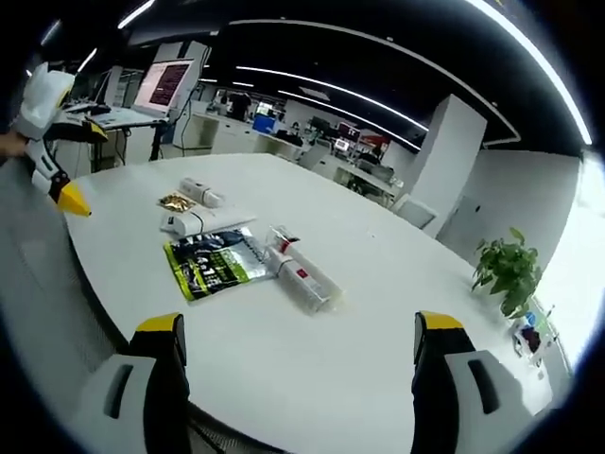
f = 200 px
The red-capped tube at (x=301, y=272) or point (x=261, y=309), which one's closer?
point (x=261, y=309)

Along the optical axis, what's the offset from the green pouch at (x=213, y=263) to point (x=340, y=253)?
around 17.1 cm

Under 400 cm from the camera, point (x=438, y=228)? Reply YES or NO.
YES

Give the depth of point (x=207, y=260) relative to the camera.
around 26.2 cm

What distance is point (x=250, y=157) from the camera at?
around 94.1 cm

